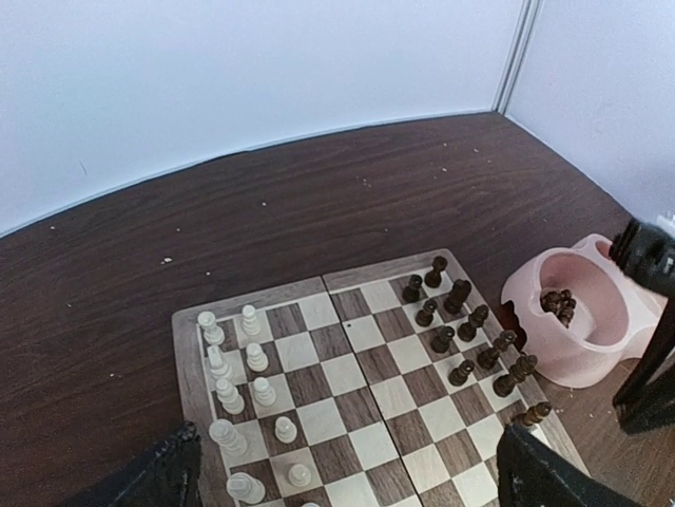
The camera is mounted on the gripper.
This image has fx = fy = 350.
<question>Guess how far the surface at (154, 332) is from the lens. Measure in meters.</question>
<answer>0.301 m.</answer>
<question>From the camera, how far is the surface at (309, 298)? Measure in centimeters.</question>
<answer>31.4 cm.</answer>
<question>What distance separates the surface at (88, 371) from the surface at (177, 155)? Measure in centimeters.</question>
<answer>34.5 cm.</answer>
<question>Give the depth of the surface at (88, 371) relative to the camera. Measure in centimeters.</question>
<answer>26.3 cm.</answer>
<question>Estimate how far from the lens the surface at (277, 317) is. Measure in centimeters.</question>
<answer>29.8 cm.</answer>
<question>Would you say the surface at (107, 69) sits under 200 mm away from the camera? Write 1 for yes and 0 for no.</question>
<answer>0</answer>
